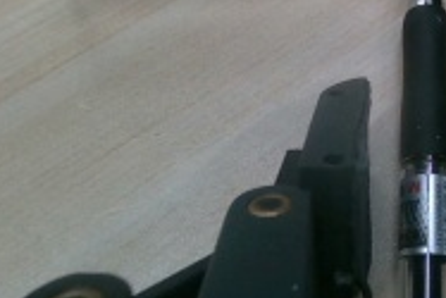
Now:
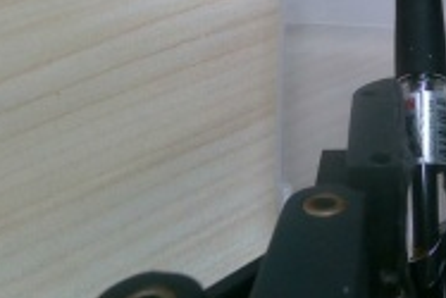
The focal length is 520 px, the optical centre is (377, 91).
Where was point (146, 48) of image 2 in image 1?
out of view
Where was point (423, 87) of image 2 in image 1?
moved
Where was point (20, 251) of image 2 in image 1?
out of view
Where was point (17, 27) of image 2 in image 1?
out of view
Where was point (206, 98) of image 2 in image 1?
out of view
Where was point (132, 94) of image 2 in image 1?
out of view
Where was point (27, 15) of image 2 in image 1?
out of view
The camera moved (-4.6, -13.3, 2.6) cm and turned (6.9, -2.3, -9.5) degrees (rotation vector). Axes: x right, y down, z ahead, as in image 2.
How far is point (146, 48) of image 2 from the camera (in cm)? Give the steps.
Match in image 1: out of view, so can't triangulate
Depth by eye ≈ 17.9 cm
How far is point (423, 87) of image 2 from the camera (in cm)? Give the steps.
Match in image 1: it moved, so can't triangulate
Depth by eye ≈ 10.0 cm
